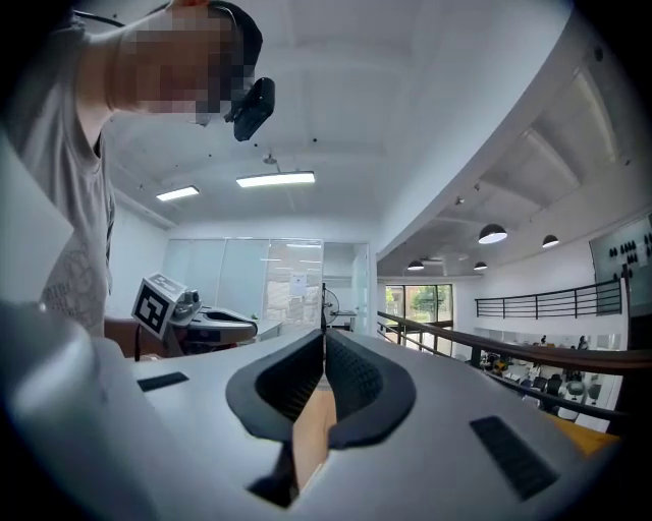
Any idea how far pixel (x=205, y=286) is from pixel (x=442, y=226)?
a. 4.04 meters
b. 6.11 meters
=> b
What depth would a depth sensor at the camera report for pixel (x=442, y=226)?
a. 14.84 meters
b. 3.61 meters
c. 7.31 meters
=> b
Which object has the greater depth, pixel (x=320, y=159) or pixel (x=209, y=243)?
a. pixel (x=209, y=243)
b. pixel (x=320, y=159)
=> a
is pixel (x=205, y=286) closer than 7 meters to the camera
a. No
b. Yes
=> b
